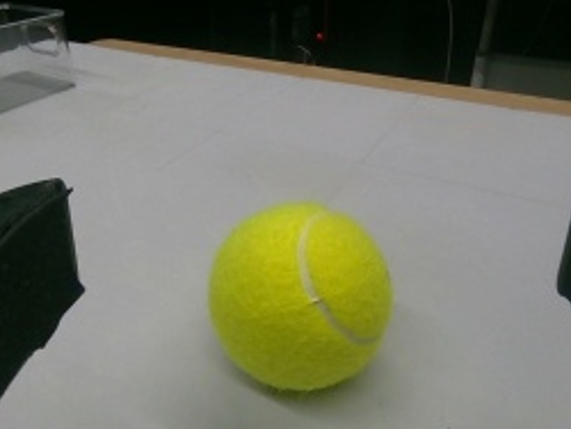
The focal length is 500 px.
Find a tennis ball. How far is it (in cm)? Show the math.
Pixel: (298, 279)
Opposite edges: (300, 204), (300, 389)
Size in pixels = 389 - 204 = 185 px
True size ≈ 6.1 cm
Depth = focal length * true size / size in pixels = 500 * 6.1 / 185 = 16.5 cm
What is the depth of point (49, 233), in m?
0.079
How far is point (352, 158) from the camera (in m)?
0.349
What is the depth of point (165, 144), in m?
0.375
